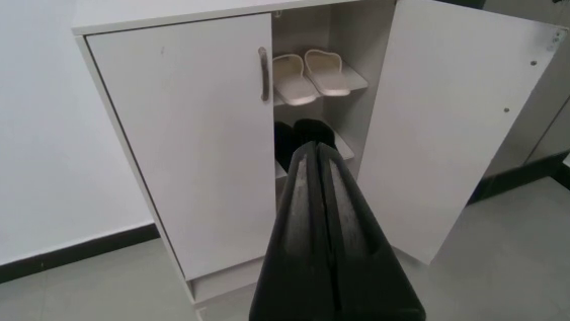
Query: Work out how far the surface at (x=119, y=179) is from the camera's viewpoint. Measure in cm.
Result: 82.2cm
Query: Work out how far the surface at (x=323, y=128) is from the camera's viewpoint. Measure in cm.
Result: 82.6cm
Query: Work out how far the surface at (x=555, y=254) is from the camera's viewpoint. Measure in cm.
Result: 98.0cm
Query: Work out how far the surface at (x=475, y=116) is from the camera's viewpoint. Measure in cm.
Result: 53.2cm
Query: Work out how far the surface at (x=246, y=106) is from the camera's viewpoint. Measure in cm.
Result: 51.1cm
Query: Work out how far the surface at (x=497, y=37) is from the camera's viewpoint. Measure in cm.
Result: 45.3cm
